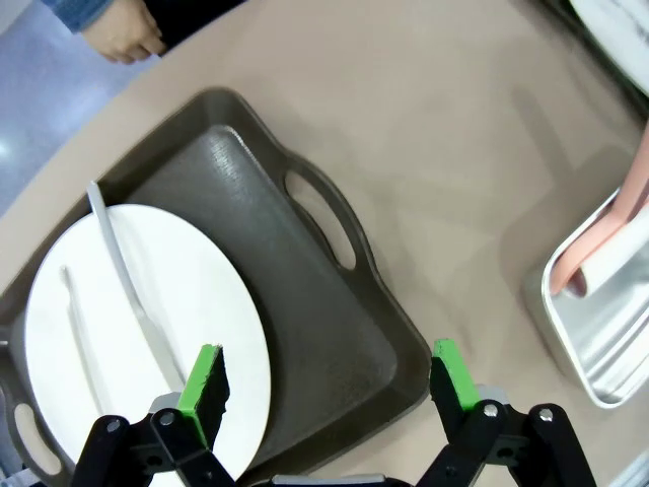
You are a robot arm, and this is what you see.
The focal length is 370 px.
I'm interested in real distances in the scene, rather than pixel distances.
how far the spot at (602,87) from the spot at (289,223)
Reply in plain English.
Straight line: 0.332 m.
How far into the scene is the spot at (72,200), counting from the camera? Reply in plain English.
Estimated at 0.306 m.
Is the spot at (190,92) or is the spot at (121,394) the farther one from the camera? Reply in plain English.
That's the spot at (190,92).
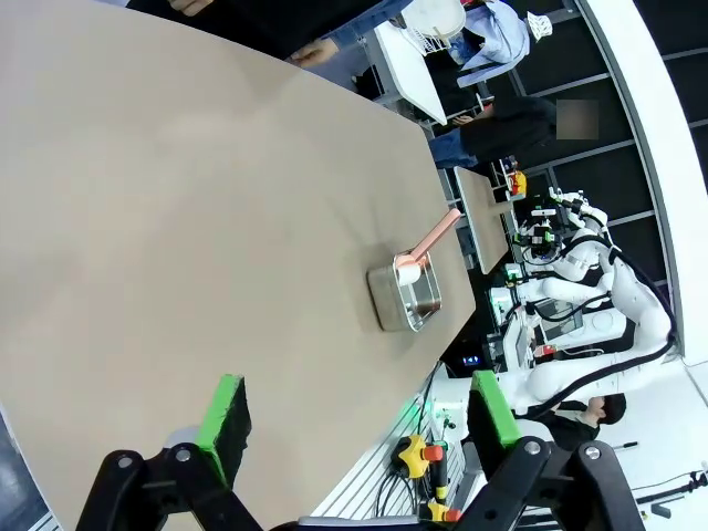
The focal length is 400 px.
how far the spot at (574,144) from the spot at (63,86)
Reply in plain English.
Straight line: 4.965 m.
How far into the scene is the spot at (378,312), counting from the camera? Reply in plain English.
Estimated at 0.631 m.
Is the spot at (574,144) or is the spot at (66,441) the farther one from the camera? Reply in plain English.
That's the spot at (574,144).
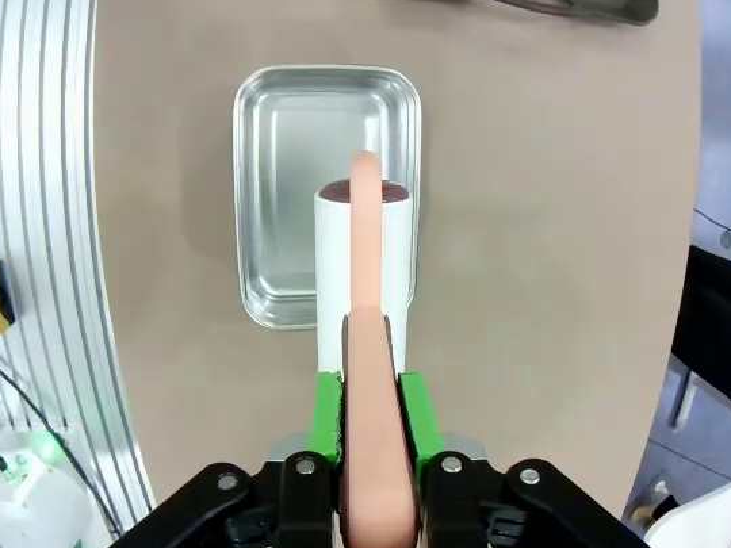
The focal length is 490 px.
how far the spot at (50,153) from the spot at (46,43)
Reply in plain English.
Straight line: 0.126 m.
How far into the scene is the spot at (46,43), counting from the camera? Reply in plain English.
Estimated at 0.421 m.
Is the spot at (104,430) or is the spot at (257,111) the farther one from the camera? Reply in plain English.
That's the spot at (104,430).
